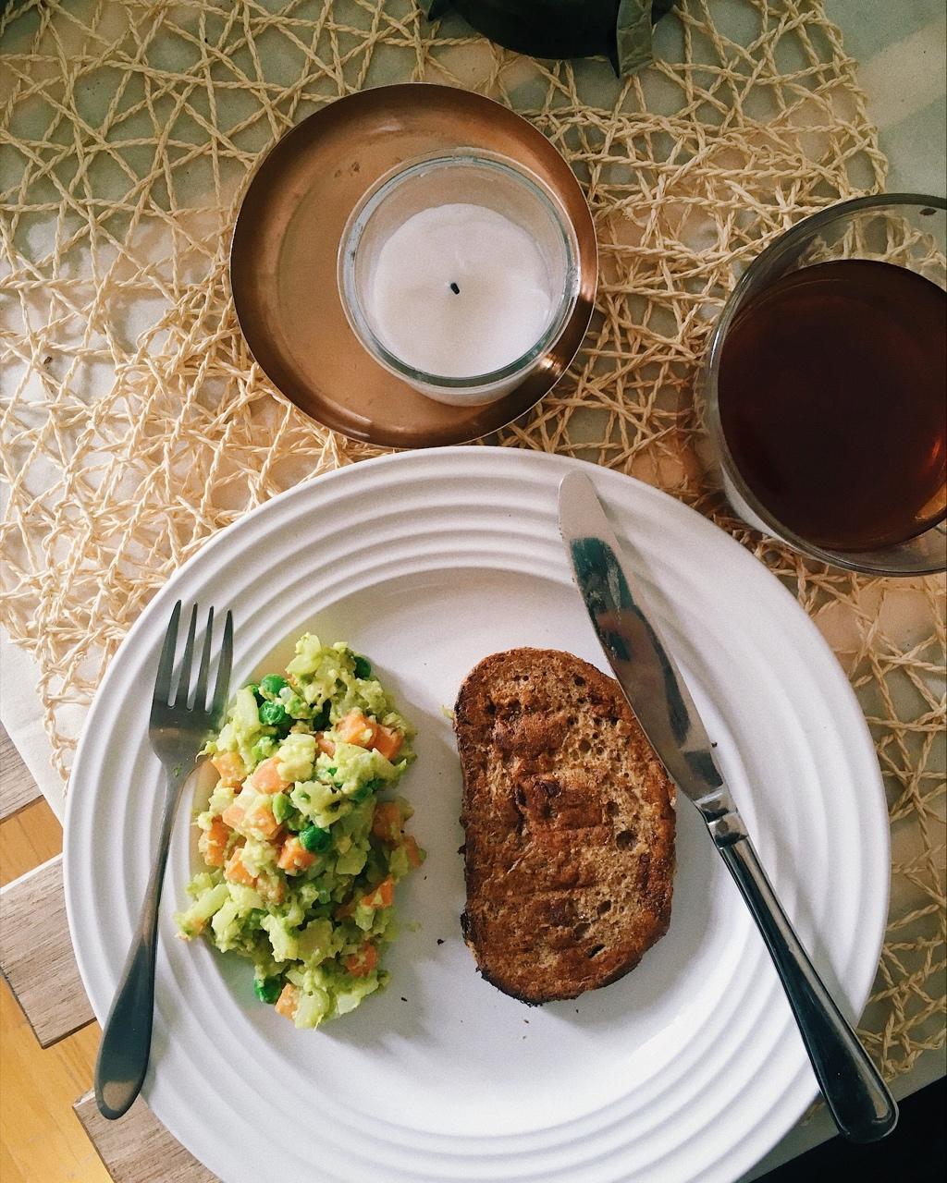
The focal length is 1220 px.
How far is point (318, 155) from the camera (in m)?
0.384
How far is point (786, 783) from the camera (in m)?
0.384
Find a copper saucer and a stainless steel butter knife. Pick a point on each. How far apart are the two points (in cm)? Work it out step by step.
Copper saucer: at (308, 257), depth ≈ 38.7 cm
Stainless steel butter knife: at (715, 803), depth ≈ 37.3 cm
Gap across the image ≈ 21.2 cm
Depth gap = 38.7 - 37.3 = 1.4 cm
Straight-line distance = √(gap across the image² + depth gap²) = √(21.2² + 1.4²) = 21.2 cm
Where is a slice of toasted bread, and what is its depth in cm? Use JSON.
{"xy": [558, 826], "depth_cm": 38.5}
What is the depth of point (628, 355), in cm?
39.8
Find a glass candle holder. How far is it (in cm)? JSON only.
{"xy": [459, 274], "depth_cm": 36.7}
